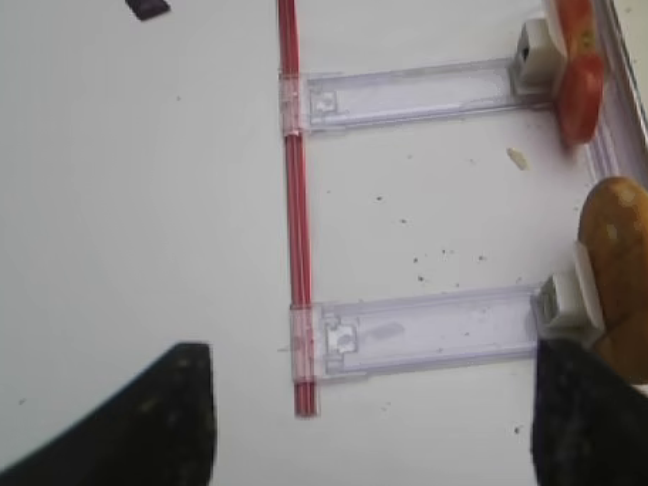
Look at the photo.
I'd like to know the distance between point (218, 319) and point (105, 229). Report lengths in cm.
8.3
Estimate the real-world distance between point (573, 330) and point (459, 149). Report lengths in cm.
11.9
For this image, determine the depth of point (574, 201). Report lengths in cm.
36.1
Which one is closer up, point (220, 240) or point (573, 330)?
point (573, 330)
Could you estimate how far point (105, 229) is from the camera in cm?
38.7
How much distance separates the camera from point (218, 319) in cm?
36.1
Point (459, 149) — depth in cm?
38.0
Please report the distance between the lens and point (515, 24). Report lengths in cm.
40.6
